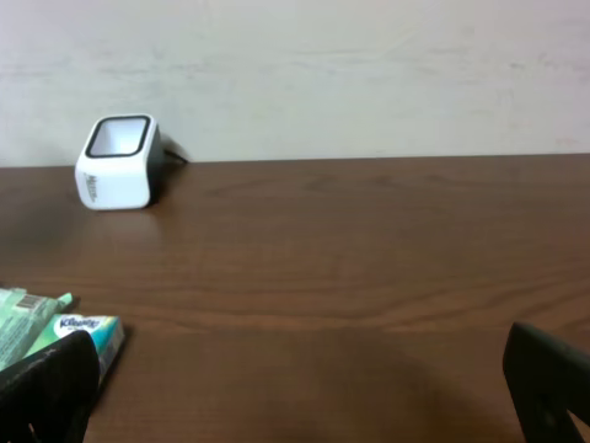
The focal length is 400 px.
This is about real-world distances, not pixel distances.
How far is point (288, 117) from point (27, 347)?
0.413 m

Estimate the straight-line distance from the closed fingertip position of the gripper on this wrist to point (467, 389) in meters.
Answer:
0.220

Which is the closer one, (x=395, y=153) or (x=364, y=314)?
(x=364, y=314)

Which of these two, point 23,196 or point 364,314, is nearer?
point 364,314

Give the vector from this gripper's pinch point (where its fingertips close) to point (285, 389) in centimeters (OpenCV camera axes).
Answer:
(-0.6, 8.0, 17.7)

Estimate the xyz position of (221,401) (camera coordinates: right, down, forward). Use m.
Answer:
(-0.049, 0.121, 0.267)

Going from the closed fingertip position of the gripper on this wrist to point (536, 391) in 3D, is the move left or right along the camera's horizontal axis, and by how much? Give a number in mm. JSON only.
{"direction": "right", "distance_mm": 52}

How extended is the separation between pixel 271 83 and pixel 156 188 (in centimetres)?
21.0

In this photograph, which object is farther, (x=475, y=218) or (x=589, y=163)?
(x=589, y=163)

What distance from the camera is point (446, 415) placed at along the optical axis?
25.1 centimetres

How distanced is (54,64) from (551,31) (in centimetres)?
65.6

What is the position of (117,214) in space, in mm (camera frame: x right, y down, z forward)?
(-219, -8, 489)

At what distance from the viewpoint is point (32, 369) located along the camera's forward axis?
74 mm

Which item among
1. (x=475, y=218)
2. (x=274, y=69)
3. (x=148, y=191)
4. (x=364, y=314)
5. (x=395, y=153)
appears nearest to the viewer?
(x=364, y=314)

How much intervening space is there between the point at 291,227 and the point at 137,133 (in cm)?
24.0

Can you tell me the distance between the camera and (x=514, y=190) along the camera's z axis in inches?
19.45

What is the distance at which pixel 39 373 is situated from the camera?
7.5 centimetres

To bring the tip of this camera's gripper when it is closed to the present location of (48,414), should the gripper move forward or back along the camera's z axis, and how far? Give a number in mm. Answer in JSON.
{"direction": "back", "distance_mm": 20}

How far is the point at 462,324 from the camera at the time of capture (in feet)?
1.031

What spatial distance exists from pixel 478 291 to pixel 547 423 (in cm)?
28.4

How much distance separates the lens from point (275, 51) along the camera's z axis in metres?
0.522

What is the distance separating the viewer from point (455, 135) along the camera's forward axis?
0.573 meters

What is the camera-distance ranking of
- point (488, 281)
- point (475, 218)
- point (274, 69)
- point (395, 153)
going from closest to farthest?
point (488, 281), point (475, 218), point (274, 69), point (395, 153)

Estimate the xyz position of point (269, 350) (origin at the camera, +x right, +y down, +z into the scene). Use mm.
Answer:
(-19, 97, 302)

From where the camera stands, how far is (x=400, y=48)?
514mm

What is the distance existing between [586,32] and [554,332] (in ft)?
1.348

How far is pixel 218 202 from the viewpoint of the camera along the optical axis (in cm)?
50.5
